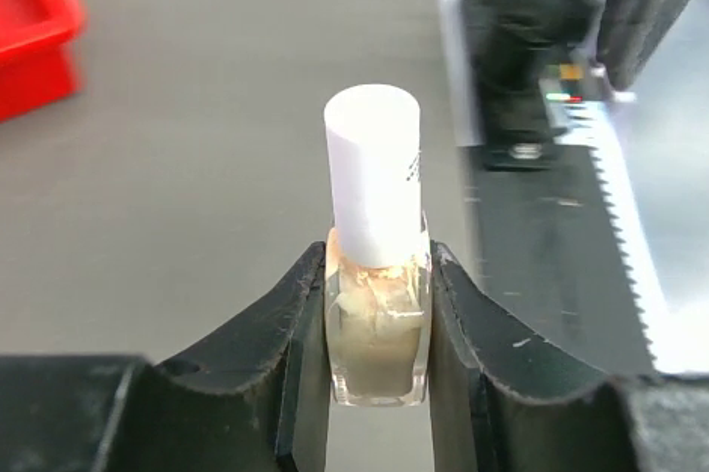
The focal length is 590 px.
| the white cap at (x=373, y=121) width (real) (centimetres) | 1.4 |
| object length the white cap at (x=373, y=121) (centimetres) | 3.3 |
| closer: the red tray at (x=24, y=8) or the white cap at (x=373, y=121) | white cap |
